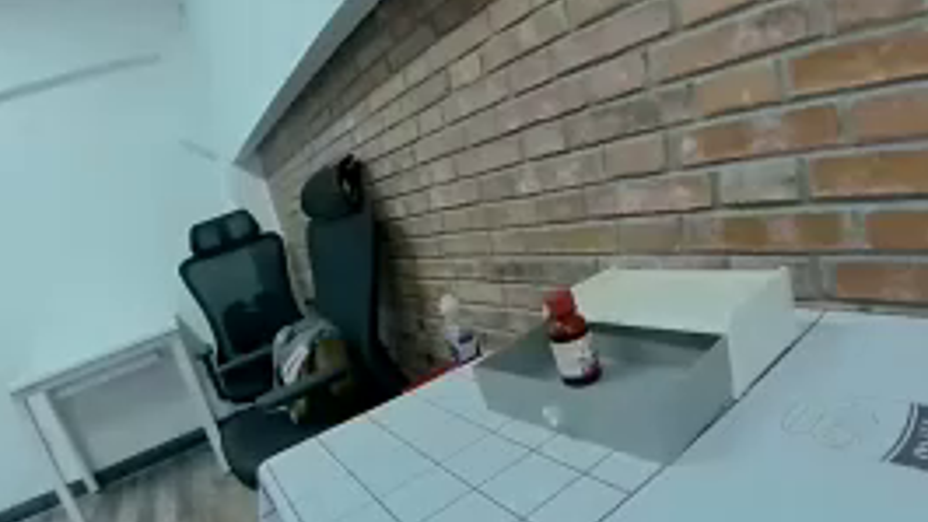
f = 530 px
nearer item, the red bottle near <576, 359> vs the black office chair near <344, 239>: red bottle
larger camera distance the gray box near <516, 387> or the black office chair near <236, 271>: black office chair
